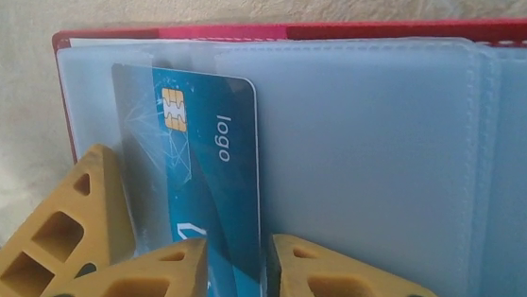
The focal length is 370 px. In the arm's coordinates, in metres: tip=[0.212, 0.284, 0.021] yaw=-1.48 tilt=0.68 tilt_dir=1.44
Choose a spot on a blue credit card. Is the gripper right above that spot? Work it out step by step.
Blue credit card: at (206, 140)
Spot straight below the gripper: (240, 253)
Error right in the image ≈ -0.010 m
Error up in the image ≈ 0.028 m
Image right, in the arm's axes = (cos(yaw), sin(yaw)) = (cos(-1.48), sin(-1.48)) = (0.091, -0.996)
Image up, in the arm's axes = (-sin(yaw), cos(yaw)) = (0.996, 0.091)
Move = error right * image right + error up * image up = -0.010 * (0.091, -0.996) + 0.028 * (0.996, 0.091) = (0.027, 0.013) m
Goal = tip + move = (0.212, 0.284) + (0.027, 0.013) = (0.239, 0.297) m
Length of the move = sqrt(0.027^2 + 0.013^2) = 0.030 m
Lined up (within 0.02 m)? 0.030 >= 0.02, so no
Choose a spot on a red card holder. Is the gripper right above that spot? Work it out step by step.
Red card holder: at (363, 30)
Spot straight below the gripper: (240, 253)
Error right in the image ≈ 0.022 m
Error up in the image ≈ 0.055 m
Image right, in the arm's axes = (cos(yaw), sin(yaw)) = (cos(-1.48), sin(-1.48)) = (0.091, -0.996)
Image up, in the arm's axes = (-sin(yaw), cos(yaw)) = (0.996, 0.091)
Move = error right * image right + error up * image up = 0.022 * (0.091, -0.996) + 0.055 * (0.996, 0.091) = (0.057, -0.017) m
Goal = tip + move = (0.212, 0.284) + (0.057, -0.017) = (0.269, 0.267) m
Length of the move = sqrt(0.057^2 + (-0.017)^2) = 0.059 m
Lined up (within 0.02 m)? 0.059 >= 0.02, so no
